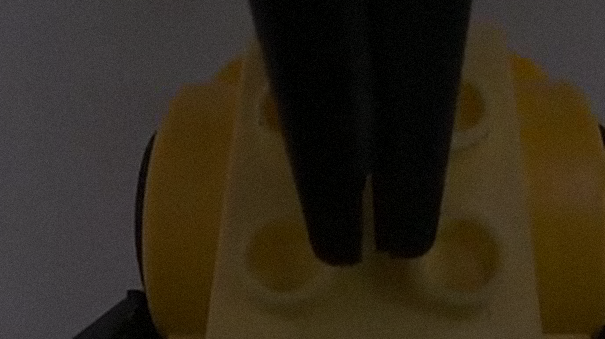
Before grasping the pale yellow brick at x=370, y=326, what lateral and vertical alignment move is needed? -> left by 0.2 cm / up by 2.1 cm
